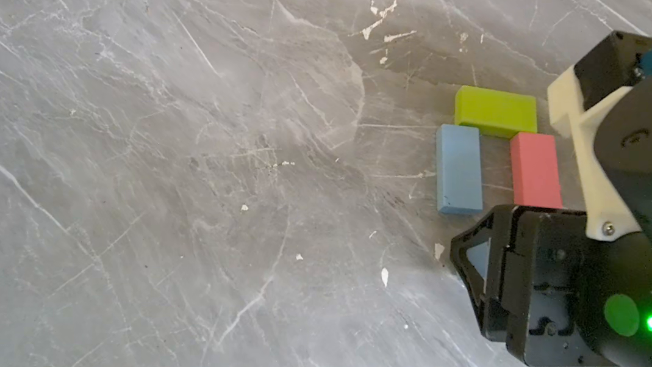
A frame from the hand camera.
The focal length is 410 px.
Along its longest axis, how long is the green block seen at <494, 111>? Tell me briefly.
64mm end to end.

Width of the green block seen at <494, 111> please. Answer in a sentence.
It measures about 33mm.

